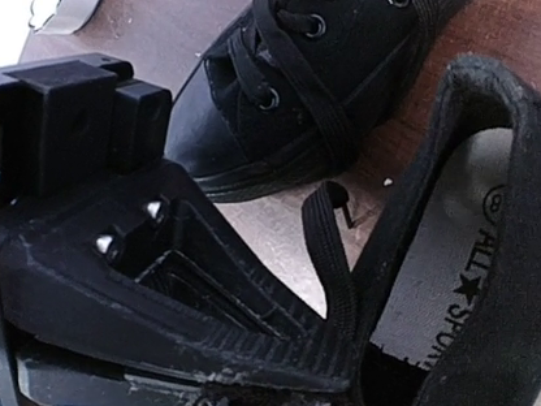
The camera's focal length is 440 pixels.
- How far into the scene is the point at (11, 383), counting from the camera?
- 9 cm.
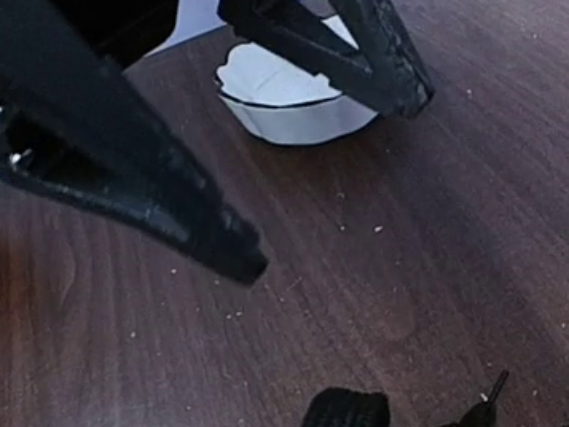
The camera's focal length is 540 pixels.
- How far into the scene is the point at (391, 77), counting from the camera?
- 14 cm.
